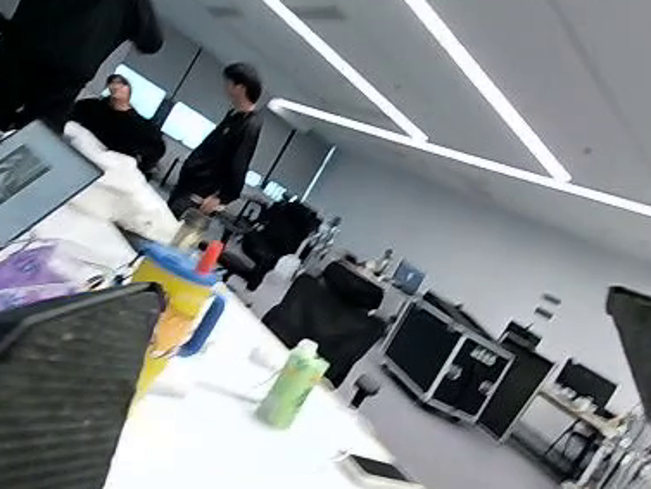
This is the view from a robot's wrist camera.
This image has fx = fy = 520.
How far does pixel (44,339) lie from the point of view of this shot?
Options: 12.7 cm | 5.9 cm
5.9 cm
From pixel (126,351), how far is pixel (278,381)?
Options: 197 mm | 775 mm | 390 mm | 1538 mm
775 mm
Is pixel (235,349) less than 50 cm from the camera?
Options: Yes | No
No
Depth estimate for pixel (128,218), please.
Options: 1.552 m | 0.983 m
1.552 m
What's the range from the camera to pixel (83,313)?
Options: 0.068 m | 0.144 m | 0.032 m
0.068 m
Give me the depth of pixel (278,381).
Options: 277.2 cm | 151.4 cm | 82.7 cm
82.7 cm
